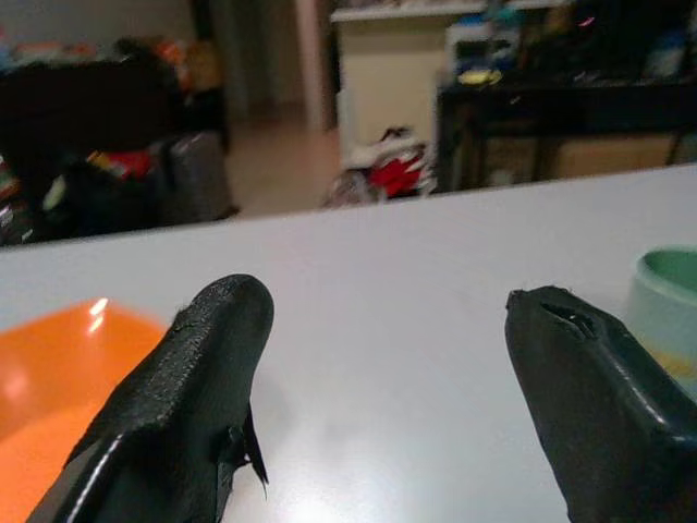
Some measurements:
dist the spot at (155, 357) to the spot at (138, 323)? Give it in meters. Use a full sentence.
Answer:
The direct distance between the spot at (155, 357) and the spot at (138, 323) works out to 0.284 m.
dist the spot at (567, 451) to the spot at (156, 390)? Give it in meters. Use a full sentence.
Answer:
The direct distance between the spot at (567, 451) and the spot at (156, 390) works out to 0.070 m.
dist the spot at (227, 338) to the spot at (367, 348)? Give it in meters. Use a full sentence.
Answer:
The direct distance between the spot at (227, 338) and the spot at (367, 348) works out to 0.293 m.
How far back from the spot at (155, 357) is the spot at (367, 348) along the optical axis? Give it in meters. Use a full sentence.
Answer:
In this image, the spot at (367, 348) is behind the spot at (155, 357) by roughly 0.294 m.
